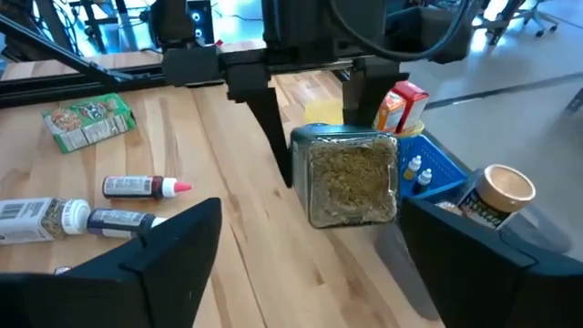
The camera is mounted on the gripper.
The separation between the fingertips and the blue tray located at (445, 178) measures 43.4cm.
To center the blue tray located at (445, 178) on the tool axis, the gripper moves 23.6cm right and 13.4cm down.
